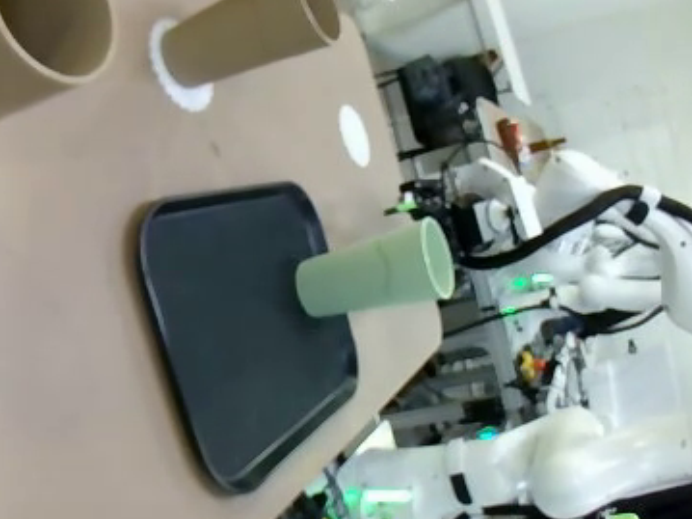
> Tell me which of the spot at <459, 139> and the spot at <128, 280> sits nearer to the lens.
The spot at <128, 280>
> Tell me which of the spot at <355, 394> and the spot at <147, 74> sits nearer to the lens.
The spot at <147, 74>
> Tell me which of the spot at <689, 99> and the spot at <509, 56> sits nearer to the lens.
The spot at <509, 56>
> Roughly how far is the spot at <355, 394> from the spot at <349, 510> in the actual scene?
Approximately 289 mm
> How much distance separates the camera from the spot at <349, 510>?
Approximately 1042 mm
> Estimate the true distance between the spot at <459, 139> and the spot at <509, 56>.
Approximately 630 mm
